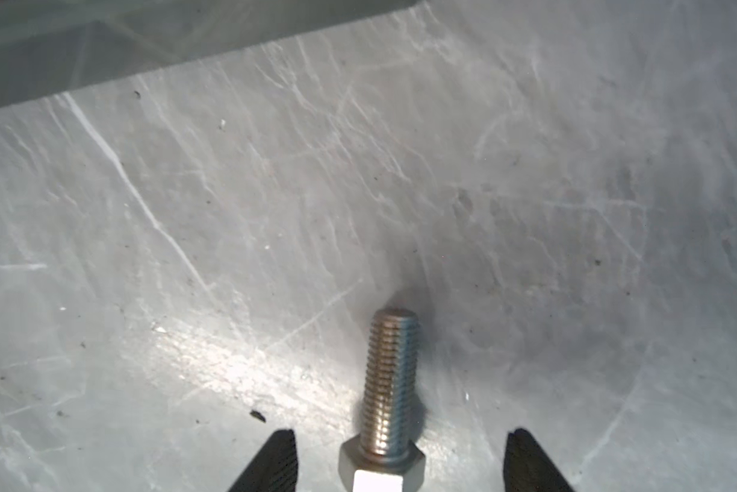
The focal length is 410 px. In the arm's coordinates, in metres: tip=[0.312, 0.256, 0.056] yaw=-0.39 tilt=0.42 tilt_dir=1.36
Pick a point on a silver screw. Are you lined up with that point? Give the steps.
Silver screw: pixel (383, 462)
Where the gripper would land: (403, 392)
Offset right in the picture ≈ -0.005 m
Offset up in the picture ≈ -0.018 m
Picture right, in the arm's axes = (cos(yaw), sin(yaw)) = (cos(-0.39), sin(-0.39)) = (0.925, -0.380)
Picture up, in the arm's axes = (-sin(yaw), cos(yaw)) = (0.380, 0.925)
Move = offset right * picture right + offset up * picture up = -0.005 * (0.925, -0.380) + (-0.018) * (0.380, 0.925) = (-0.011, -0.015) m
Goal = tip + move = (0.312, 0.256) + (-0.011, -0.015) = (0.301, 0.241) m
Length of the move = sqrt((-0.011)^2 + (-0.015)^2) = 0.019 m
Lined up (within 0.02 m)? 0.019 < 0.02, so yes
